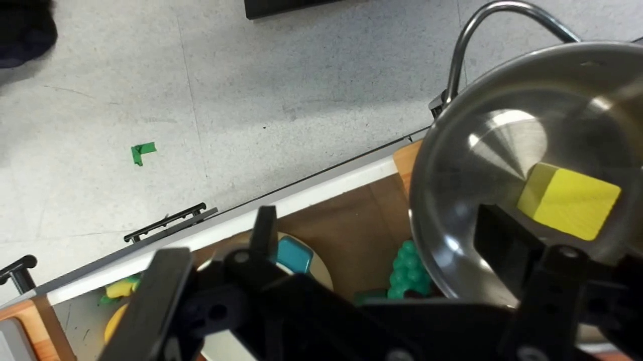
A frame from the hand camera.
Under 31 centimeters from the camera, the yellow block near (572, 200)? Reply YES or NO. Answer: YES
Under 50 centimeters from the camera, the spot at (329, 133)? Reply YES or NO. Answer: NO
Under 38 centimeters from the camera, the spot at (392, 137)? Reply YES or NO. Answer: NO
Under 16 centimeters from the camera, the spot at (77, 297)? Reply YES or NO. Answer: NO
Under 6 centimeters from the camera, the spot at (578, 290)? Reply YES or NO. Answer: NO
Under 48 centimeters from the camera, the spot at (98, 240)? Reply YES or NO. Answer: NO
